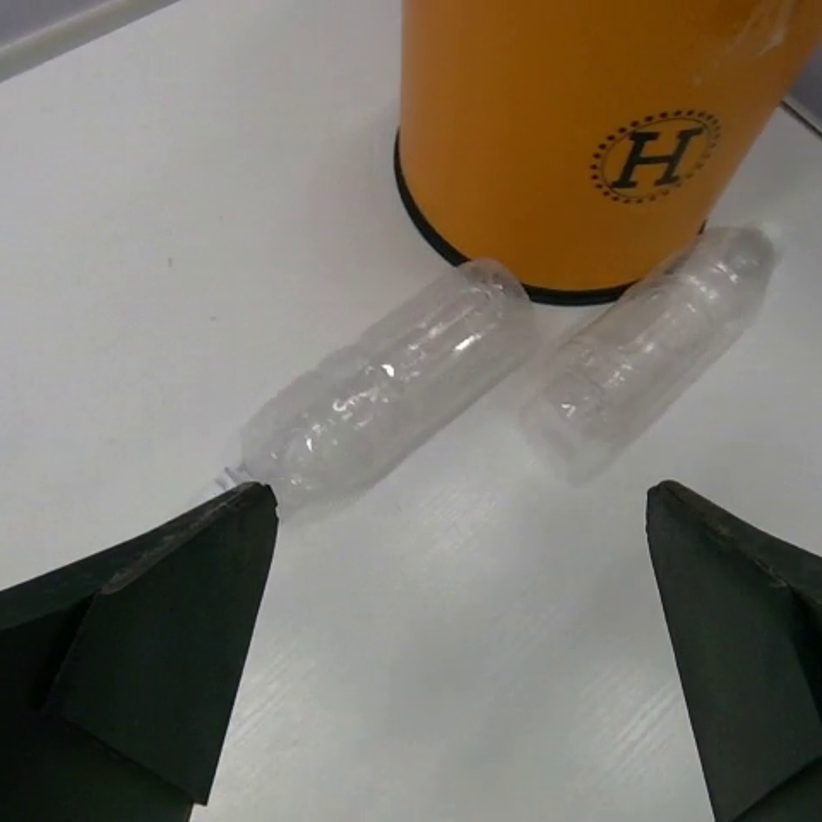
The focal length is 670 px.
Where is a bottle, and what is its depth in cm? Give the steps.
Location: (613, 377)
Endpoints: (613, 306), (689, 382)
Apparent size = √((689 - 613)² + (382 - 306)²) = 107 px
Real size ≈ 7.1 cm
Distance from the camera = focal length · real size / apparent size = 670 · 7.1 / 107 = 44.5 cm
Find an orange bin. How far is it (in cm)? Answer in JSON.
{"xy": [576, 136], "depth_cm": 32.1}
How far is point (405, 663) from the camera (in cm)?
35.5
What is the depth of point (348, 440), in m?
0.396
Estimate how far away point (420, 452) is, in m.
0.399
